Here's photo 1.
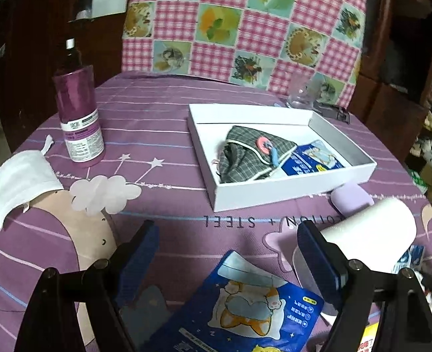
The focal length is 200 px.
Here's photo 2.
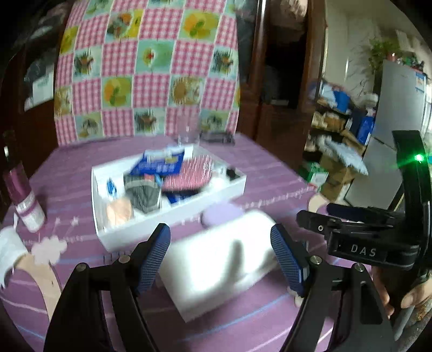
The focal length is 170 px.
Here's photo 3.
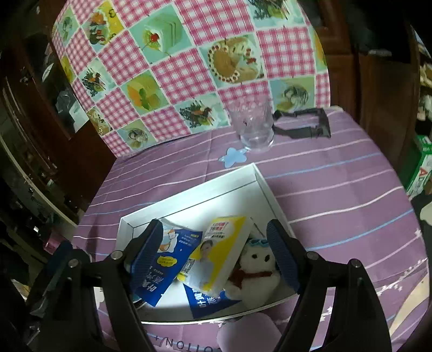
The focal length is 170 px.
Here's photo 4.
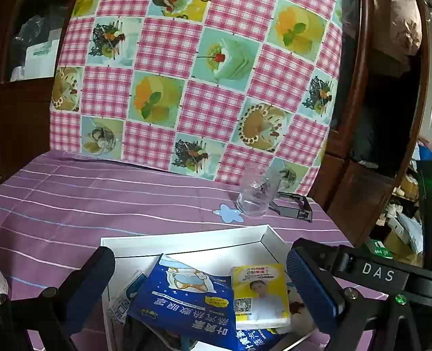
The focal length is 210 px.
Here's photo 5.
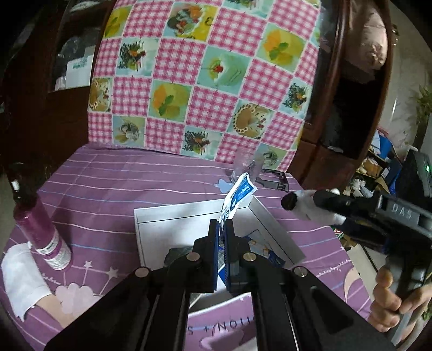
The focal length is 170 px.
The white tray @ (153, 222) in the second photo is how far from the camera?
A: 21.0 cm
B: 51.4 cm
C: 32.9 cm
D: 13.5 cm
A
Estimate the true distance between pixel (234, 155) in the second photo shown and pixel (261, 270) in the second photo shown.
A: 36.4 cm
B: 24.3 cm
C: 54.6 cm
A
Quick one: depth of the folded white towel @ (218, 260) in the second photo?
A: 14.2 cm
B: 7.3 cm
A
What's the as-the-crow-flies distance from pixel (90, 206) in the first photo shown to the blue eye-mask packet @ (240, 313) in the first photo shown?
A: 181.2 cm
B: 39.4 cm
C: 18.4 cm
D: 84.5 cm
C
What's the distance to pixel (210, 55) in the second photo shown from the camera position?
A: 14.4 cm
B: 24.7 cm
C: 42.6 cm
C
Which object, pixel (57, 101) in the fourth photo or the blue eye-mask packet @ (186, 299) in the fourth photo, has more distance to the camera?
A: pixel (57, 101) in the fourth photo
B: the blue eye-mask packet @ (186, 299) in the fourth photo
A
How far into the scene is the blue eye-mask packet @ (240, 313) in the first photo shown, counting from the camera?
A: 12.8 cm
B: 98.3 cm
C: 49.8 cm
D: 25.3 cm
A
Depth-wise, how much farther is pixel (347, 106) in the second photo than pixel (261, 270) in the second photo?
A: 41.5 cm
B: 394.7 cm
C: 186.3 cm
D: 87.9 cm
D
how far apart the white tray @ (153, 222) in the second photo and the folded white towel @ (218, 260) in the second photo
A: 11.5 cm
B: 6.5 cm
A
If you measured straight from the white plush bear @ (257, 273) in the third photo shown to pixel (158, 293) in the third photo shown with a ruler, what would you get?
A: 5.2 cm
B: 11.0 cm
B
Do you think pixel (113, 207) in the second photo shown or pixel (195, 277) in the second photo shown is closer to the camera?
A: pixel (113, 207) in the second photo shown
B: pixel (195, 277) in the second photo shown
B
